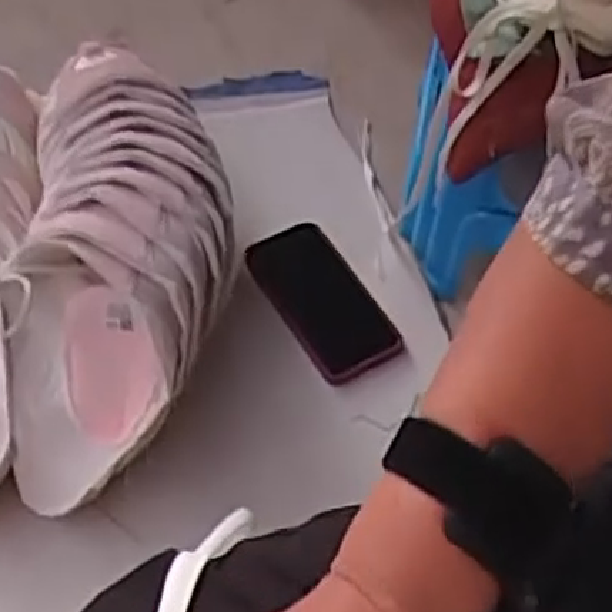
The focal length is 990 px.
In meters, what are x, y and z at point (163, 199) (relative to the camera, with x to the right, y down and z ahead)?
(-0.113, -0.085, 0.789)

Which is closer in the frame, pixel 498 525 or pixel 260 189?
pixel 498 525

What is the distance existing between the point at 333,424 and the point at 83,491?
21.4 cm

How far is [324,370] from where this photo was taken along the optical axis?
888 mm

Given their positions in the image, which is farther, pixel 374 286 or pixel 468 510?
pixel 374 286

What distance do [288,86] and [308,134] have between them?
0.064 metres

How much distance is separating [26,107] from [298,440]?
0.384m

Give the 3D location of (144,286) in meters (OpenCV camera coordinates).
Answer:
(-0.119, -0.015, 0.741)

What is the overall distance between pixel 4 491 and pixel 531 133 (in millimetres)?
487

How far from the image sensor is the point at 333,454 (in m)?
0.847

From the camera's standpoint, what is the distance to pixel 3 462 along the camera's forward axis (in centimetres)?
77.9

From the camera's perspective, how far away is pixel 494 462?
301 mm

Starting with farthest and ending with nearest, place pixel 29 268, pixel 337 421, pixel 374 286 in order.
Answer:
pixel 374 286 > pixel 337 421 > pixel 29 268

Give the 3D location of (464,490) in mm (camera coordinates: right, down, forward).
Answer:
(48, 55, 301)

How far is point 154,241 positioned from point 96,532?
0.228 m

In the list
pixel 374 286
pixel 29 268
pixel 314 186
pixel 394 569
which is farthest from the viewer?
pixel 314 186

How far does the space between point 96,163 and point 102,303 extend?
0.398ft

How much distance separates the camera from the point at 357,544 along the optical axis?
0.319 m

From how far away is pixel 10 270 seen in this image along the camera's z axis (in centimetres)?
77.1

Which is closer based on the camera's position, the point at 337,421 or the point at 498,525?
the point at 498,525

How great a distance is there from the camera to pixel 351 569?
1.032 feet

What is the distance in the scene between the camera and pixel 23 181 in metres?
0.858

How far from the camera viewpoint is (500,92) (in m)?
0.711
